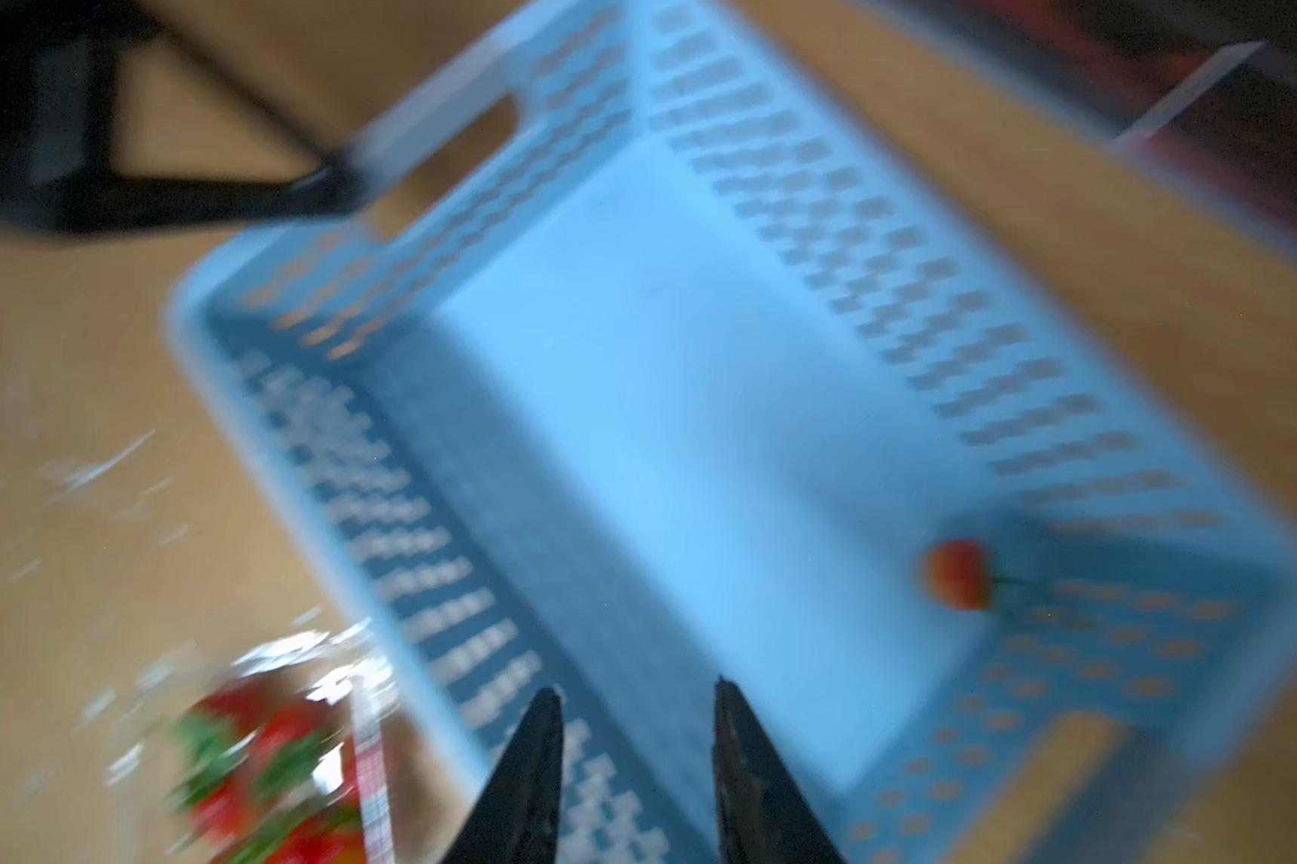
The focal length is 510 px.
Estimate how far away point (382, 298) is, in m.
0.227
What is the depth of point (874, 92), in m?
0.280
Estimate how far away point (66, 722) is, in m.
0.228
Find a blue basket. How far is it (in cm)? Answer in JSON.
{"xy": [617, 426], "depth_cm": 23.9}
